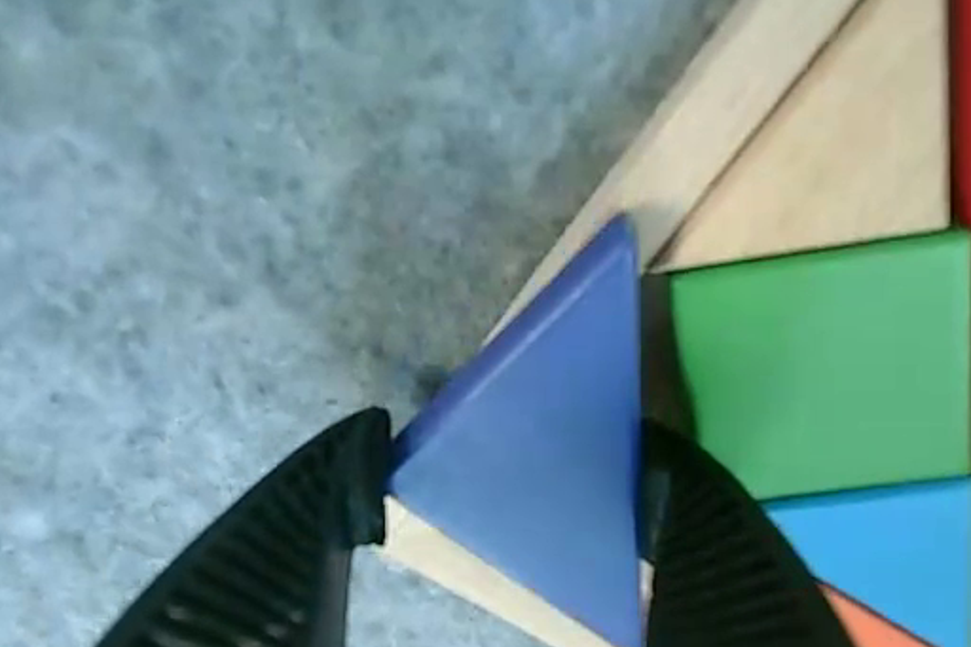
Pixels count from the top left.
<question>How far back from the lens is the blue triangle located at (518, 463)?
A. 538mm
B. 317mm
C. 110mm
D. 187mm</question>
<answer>C. 110mm</answer>
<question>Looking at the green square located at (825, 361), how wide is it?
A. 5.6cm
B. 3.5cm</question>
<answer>B. 3.5cm</answer>
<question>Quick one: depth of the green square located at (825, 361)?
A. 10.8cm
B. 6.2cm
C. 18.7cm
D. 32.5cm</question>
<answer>A. 10.8cm</answer>
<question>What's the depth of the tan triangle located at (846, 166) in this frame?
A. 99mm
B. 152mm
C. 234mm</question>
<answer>A. 99mm</answer>
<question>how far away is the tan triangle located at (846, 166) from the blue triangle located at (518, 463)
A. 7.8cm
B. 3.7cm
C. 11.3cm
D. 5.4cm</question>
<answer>D. 5.4cm</answer>
